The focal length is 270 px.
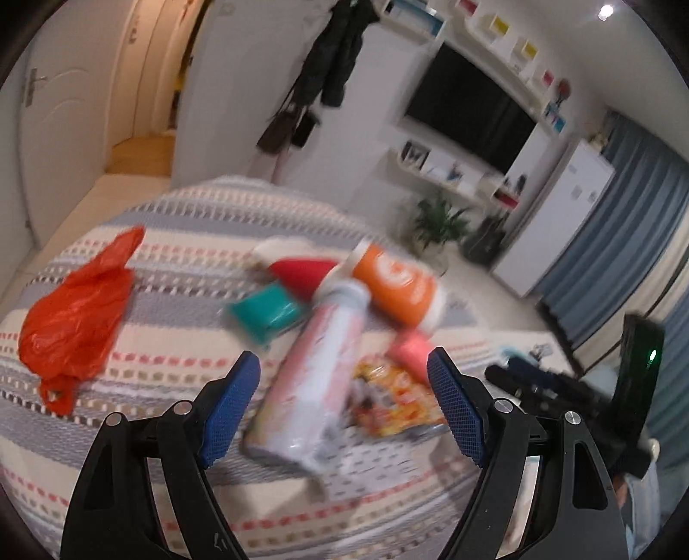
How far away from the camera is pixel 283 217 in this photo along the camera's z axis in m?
0.362

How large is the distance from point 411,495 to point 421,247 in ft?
6.419

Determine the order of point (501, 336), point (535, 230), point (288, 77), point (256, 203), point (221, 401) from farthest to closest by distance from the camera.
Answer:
point (535, 230) > point (288, 77) > point (501, 336) > point (256, 203) > point (221, 401)

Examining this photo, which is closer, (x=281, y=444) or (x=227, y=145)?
(x=281, y=444)

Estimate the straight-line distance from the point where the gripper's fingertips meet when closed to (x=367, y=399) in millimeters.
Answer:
86

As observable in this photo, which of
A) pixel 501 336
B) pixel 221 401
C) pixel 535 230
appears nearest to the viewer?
pixel 221 401

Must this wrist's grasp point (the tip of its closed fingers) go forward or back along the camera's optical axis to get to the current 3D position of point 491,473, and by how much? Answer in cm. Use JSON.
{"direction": "back", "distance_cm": 8.5}

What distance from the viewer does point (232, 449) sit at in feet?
0.487

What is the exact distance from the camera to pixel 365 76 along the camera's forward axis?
1242 mm

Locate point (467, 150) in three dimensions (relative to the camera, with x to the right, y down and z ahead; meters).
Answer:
(0.917, -1.017, 1.656)

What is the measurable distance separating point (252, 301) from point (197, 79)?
1.689 m

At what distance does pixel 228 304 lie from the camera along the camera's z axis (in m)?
0.230

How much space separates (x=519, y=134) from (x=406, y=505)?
244.4 centimetres

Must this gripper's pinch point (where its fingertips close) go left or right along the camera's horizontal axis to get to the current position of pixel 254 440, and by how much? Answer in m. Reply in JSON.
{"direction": "left", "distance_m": 0.051}

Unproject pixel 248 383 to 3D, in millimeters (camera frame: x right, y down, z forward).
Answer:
(-40, 40, 99)

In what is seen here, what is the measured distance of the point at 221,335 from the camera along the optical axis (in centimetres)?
20.6

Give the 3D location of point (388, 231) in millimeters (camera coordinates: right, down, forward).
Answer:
(360, -446, 2159)

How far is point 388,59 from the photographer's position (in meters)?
1.172

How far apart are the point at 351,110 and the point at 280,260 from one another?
1.584 meters

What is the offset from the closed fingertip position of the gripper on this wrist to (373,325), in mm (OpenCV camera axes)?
(32, 9, 159)

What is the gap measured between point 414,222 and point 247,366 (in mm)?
1994

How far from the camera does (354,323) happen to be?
21.6 centimetres

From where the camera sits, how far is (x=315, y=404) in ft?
0.485

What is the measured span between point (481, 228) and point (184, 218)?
8.475ft

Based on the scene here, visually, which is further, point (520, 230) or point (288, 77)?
point (520, 230)

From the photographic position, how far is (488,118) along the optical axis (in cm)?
146.5

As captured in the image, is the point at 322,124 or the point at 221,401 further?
the point at 322,124
